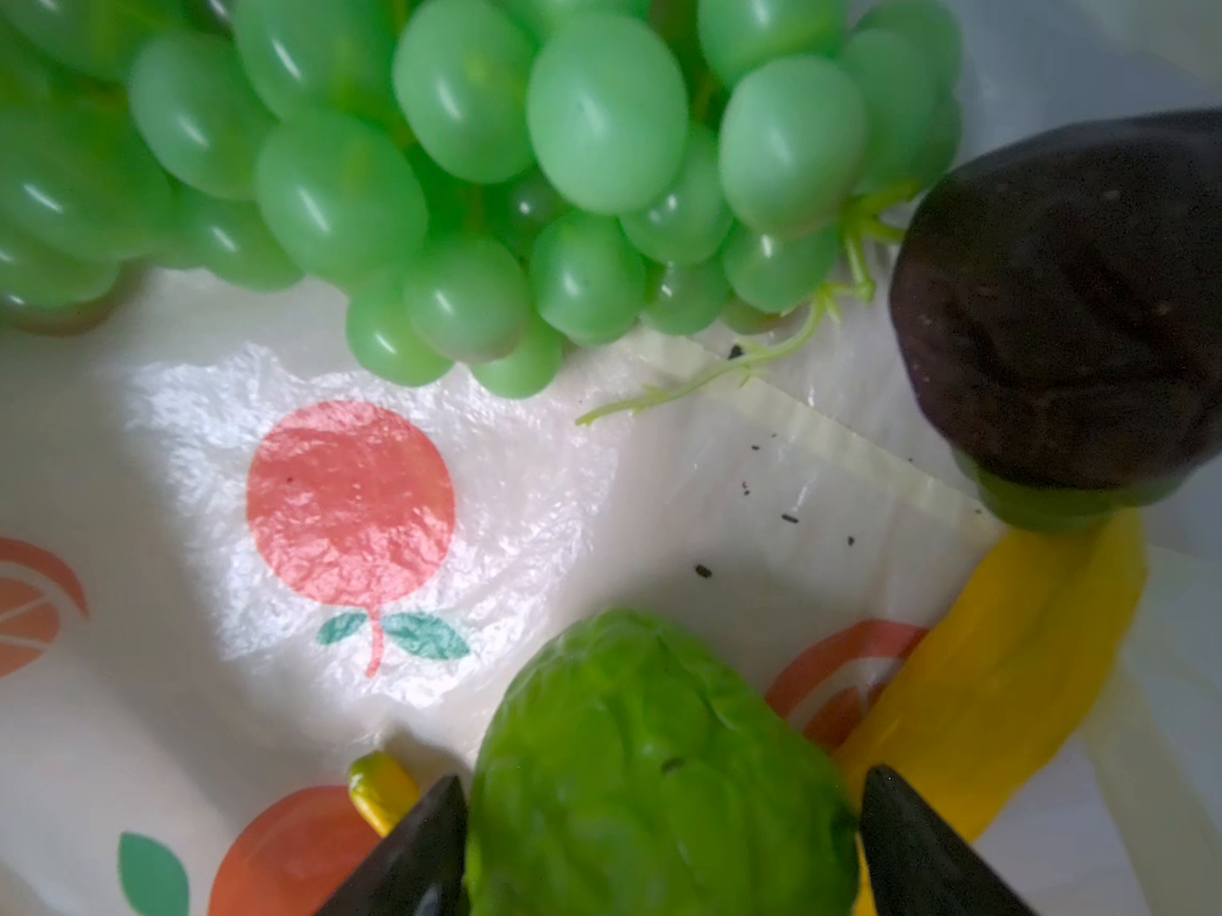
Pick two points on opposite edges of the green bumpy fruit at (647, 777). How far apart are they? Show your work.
Physical size ≈ 5.9 cm
Endpoints: (475, 777), (839, 777)
Size in the image = 839 - 475 = 364 px
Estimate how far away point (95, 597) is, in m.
0.115
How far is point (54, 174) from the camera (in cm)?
7.0
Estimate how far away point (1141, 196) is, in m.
0.069
